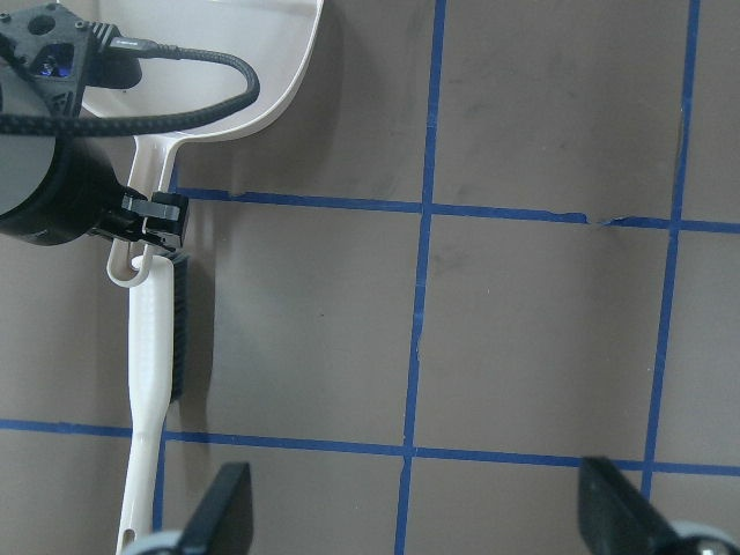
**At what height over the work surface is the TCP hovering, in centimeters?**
Roughly 35.7cm.

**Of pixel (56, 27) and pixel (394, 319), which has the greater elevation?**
Pixel (56, 27).

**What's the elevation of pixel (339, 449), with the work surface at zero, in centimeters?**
Roughly 0.0cm.

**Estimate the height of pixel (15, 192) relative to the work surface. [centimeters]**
Roughly 24.7cm.

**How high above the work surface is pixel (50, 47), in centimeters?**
Roughly 23.6cm.

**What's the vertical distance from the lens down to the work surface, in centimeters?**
Roughly 51.2cm.

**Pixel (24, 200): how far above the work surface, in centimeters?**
Roughly 24.6cm.

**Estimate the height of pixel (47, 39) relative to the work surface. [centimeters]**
Roughly 23.7cm.

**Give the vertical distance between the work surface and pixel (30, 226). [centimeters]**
Roughly 22.8cm.

